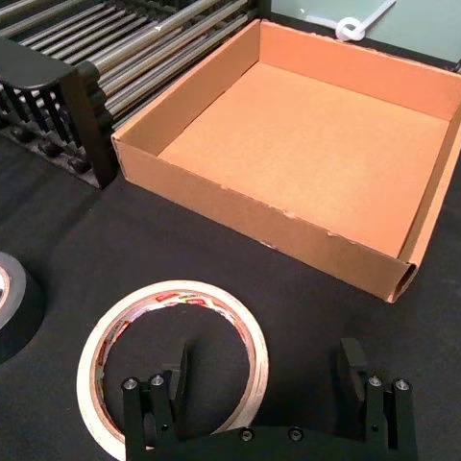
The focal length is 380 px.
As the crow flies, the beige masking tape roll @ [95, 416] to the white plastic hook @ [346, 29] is 42cm.
